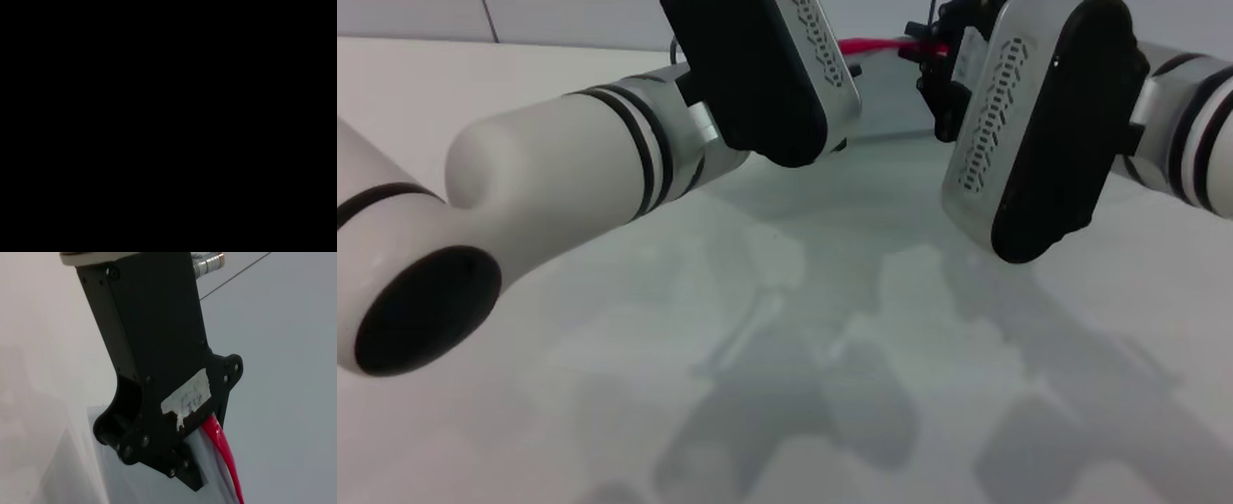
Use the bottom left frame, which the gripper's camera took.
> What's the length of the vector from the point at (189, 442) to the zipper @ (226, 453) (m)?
It comes to 0.020 m.
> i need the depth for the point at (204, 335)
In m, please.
0.140 m or so.
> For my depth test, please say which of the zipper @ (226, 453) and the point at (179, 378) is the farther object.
I think the zipper @ (226, 453).
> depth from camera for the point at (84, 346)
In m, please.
Looks like 0.359 m.
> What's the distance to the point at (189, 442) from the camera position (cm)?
It's roughly 16.8 cm from the lens.
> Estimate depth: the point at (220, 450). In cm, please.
16.1 cm, roughly.
